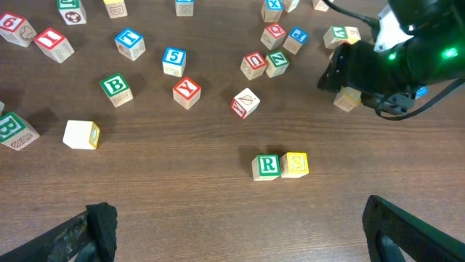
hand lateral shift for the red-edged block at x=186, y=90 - 2.7 in to the left
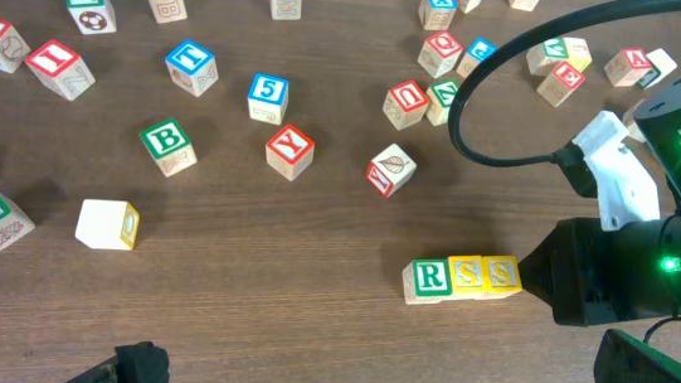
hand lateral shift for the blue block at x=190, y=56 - 6.2 in to the left
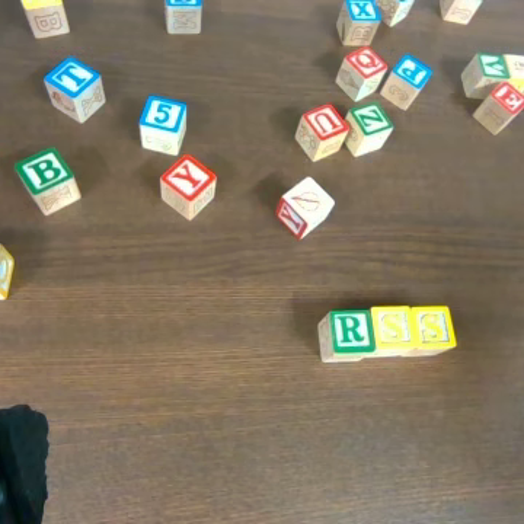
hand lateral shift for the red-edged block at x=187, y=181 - 2.7 in to the left
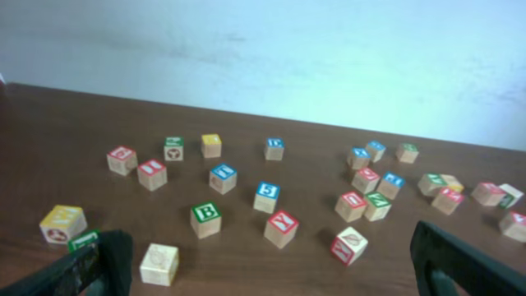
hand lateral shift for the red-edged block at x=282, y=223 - 1.0 in to the right
